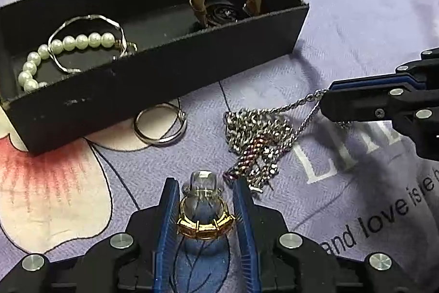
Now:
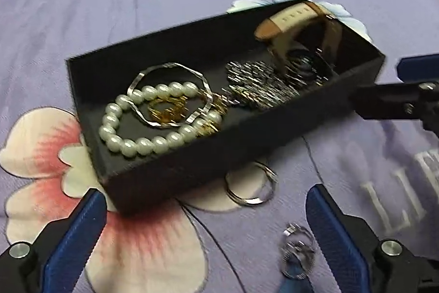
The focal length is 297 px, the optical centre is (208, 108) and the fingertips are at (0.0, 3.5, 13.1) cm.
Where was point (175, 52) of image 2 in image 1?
[97, 3]
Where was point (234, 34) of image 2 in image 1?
out of view
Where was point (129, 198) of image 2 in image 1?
[35, 131]
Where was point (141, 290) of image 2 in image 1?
[46, 228]
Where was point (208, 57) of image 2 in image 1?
[130, 11]
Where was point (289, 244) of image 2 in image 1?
[197, 190]
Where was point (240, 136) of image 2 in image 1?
[147, 69]
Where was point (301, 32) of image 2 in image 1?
out of view
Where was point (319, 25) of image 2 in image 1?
out of view
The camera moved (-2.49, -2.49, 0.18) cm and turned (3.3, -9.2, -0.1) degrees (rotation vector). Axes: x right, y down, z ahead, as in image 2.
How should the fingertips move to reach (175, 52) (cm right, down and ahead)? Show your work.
Same point in image 1: (97, 3)
Lens distortion: too large to triangulate
Depth by eye ≈ 20.9 cm
Right of the camera ≈ -2.3 cm
Down from the camera ≈ -4.1 cm
Offset = (right, down, depth) − fingertips = (-2.3, -4.1, 20.9) − (0.0, 3.5, 13.1) = (-2.3, -7.6, 7.8) cm
Would the fingertips close on that exact spot? no
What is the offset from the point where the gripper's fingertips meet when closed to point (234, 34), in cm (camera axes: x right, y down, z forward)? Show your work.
Same point in image 1: out of view, so can't triangulate
Depth by eye ≈ 22.4 cm
Right of the camera = (x − centre x) × depth / focal length = (234 − 208) × 22.4 / 297 = 2.0 cm
Down from the camera = (y − centre y) × depth / focal length = (34 − 108) × 22.4 / 297 = -5.6 cm
Offset = (right, down, depth) − fingertips = (2.0, -5.6, 22.4) − (0.0, 3.5, 13.1) = (2.0, -9.1, 9.3) cm
Would the fingertips close on that exact spot? no
